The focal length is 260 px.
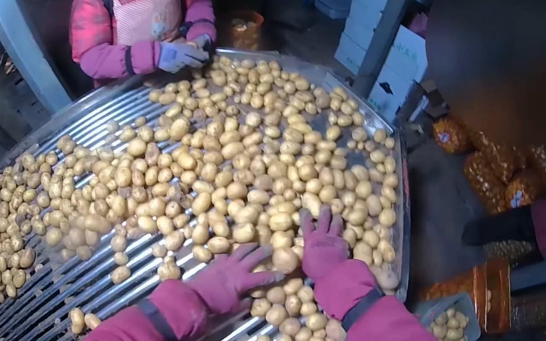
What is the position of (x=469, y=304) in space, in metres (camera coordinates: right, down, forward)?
(0.644, 0.398, 0.585)

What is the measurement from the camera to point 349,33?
1.69 meters

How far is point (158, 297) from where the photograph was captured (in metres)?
0.33

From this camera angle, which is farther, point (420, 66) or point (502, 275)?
point (420, 66)

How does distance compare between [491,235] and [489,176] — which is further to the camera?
[489,176]

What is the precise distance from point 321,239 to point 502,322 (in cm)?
92.1

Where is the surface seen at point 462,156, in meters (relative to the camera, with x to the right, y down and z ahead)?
(1.354, -0.172, 1.537)

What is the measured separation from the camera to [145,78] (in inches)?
29.29

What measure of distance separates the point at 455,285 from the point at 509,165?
88.6cm

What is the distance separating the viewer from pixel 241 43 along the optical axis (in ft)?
3.83

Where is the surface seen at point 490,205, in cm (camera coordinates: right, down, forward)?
(145.7, 15.4, 130.6)

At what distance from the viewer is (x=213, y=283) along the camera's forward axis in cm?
39.8

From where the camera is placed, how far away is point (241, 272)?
16.54 inches

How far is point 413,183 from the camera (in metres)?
1.58

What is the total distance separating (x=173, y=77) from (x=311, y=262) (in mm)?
648

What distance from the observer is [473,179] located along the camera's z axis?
4.637 ft

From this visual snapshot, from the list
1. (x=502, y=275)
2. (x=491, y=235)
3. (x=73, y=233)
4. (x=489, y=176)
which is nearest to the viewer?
(x=73, y=233)

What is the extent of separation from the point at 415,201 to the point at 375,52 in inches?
37.32

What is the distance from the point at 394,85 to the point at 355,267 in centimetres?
137.9

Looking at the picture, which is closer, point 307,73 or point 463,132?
point 307,73

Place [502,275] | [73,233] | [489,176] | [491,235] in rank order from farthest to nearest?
[489,176] → [491,235] → [502,275] → [73,233]

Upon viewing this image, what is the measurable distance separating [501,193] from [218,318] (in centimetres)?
181.1

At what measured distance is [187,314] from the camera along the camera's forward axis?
32.7 cm
